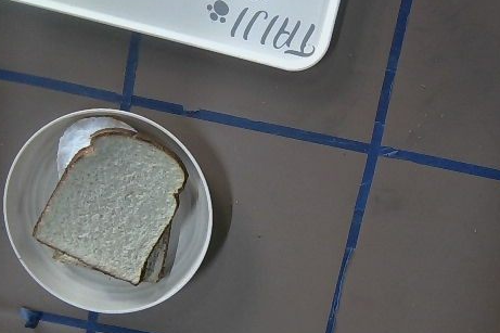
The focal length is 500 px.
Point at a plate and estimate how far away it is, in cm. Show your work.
Location: (88, 289)
Opposite edges: (3, 210), (212, 210)
Span in the image = 212 - 3 = 209 px
Actual span ≈ 20.0 cm
Depth = focal length * actual span / span in the image = 500 * 20.0 / 209 = 47.8 cm
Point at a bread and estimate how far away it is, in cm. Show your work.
Location: (112, 206)
Opposite edges: (89, 265), (151, 141)
Span in the image = sqrt((151 - 89)^2 + (265 - 141)^2) = 139 px
Actual span ≈ 13.4 cm
Depth = focal length * actual span / span in the image = 500 * 13.4 / 139 = 48.2 cm
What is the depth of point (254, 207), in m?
0.50
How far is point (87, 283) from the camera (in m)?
0.51
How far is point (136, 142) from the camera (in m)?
0.45
